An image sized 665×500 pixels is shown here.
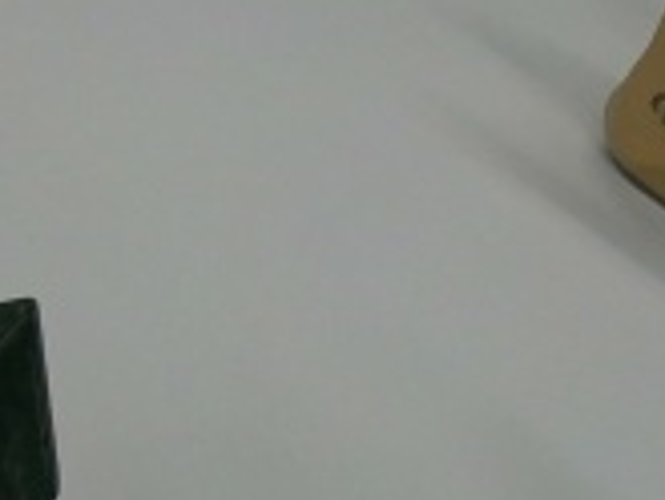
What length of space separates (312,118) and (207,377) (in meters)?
0.118

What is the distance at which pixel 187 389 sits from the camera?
20.5cm

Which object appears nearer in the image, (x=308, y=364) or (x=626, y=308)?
(x=308, y=364)

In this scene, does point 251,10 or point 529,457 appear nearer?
point 529,457

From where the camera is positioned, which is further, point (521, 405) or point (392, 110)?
point (392, 110)

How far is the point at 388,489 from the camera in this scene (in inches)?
7.45

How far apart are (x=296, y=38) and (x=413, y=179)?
0.307ft

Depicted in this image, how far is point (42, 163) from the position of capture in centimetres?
26.4

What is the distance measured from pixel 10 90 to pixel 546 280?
0.179 m

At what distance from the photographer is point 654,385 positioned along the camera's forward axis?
0.723 feet

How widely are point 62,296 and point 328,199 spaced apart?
0.083 m

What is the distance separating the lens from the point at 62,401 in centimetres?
19.9

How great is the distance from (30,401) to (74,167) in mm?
187

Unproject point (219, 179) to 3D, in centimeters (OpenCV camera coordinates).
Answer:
(-3.3, -2.1, 26.7)

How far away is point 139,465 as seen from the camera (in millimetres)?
188

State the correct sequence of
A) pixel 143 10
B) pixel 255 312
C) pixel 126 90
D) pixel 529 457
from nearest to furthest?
1. pixel 529 457
2. pixel 255 312
3. pixel 126 90
4. pixel 143 10

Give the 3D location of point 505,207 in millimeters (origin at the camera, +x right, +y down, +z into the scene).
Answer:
(55, -13, 272)

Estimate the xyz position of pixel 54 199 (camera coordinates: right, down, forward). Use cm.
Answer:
(-7.7, -1.4, 25.2)

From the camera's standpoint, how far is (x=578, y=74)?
346 millimetres

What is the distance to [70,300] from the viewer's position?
0.223 m

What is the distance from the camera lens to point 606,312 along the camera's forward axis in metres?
0.240

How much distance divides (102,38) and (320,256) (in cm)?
13.4

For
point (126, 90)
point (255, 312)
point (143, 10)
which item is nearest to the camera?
point (255, 312)
